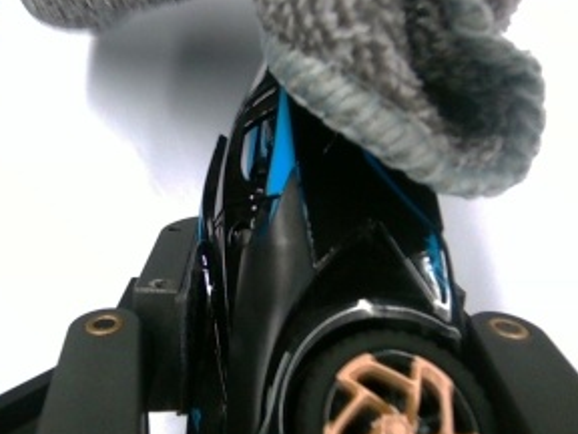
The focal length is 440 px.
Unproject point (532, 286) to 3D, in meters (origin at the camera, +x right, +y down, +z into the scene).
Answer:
(0.070, 0.020, 0.135)

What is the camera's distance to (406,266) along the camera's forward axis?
2.87 inches

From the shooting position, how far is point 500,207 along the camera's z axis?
0.482ft

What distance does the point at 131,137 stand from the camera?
0.147 m

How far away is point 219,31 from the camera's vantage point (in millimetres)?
175

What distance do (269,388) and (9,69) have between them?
0.534ft

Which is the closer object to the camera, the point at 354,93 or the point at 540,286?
the point at 354,93

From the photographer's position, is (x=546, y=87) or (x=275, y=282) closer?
(x=275, y=282)

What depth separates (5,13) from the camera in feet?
0.558

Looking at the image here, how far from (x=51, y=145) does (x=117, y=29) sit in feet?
0.200

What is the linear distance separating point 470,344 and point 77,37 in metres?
0.175

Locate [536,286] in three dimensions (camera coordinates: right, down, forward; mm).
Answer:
(71, 20, 135)

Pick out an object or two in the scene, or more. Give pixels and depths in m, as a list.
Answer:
- glossy black-and-blue toy car (312, 280): 0.068 m

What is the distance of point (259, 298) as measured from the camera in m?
0.069

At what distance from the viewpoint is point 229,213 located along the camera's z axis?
0.266ft

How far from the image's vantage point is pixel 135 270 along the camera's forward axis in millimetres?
125

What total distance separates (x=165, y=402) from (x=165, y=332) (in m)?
0.012

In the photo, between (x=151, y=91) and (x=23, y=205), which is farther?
(x=151, y=91)
